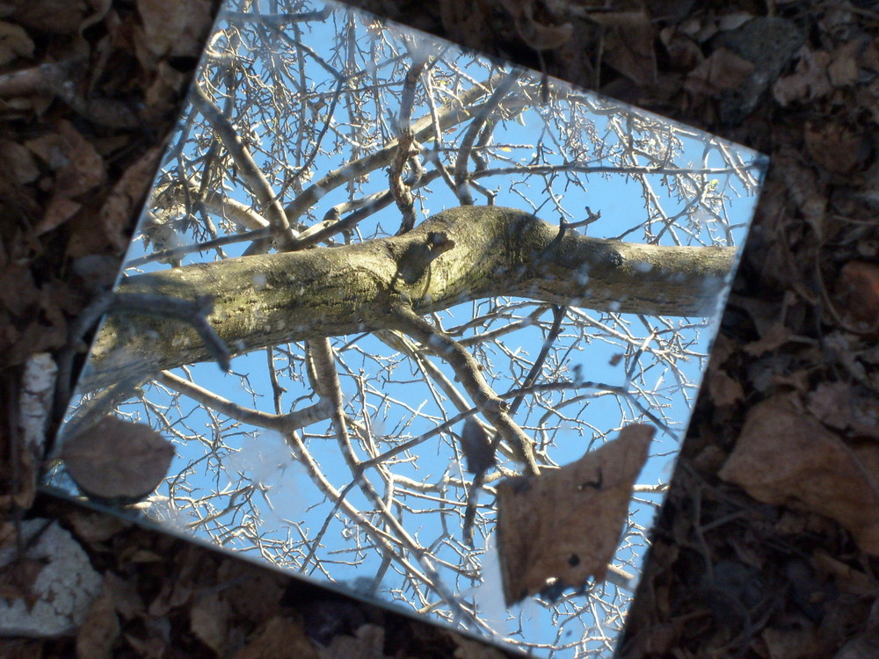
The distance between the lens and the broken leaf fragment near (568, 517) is 28.9 cm.
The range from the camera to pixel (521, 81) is 30.6 cm.
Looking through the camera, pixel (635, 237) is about 30.2 cm away.
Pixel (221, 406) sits 29.4 cm from the camera.
